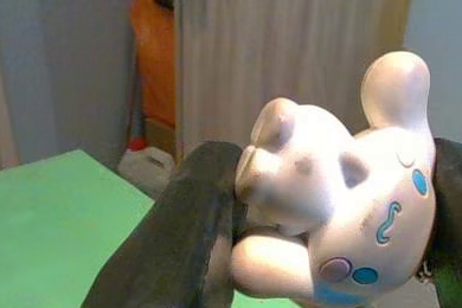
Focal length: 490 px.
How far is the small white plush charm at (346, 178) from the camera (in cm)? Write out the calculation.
True size ≈ 3.3 cm
Edge pixels: (237, 178), (430, 178)
Size in the image = 430 − 237 = 193 px
Depth = focal length × true size / size in the image = 490 × 3.3 / 193 = 8.4 cm
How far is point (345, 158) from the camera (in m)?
0.08
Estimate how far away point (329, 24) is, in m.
0.79
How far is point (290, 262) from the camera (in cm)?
8.3
